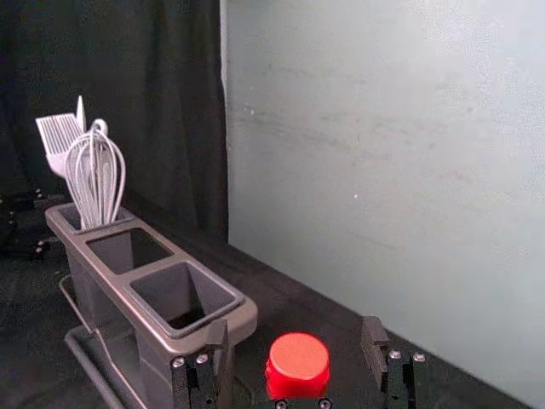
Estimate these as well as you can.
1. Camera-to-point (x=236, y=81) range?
about 34.7 in
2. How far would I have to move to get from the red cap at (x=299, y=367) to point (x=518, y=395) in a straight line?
about 28.1 in
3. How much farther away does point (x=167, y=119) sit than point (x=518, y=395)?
about 10.4 in
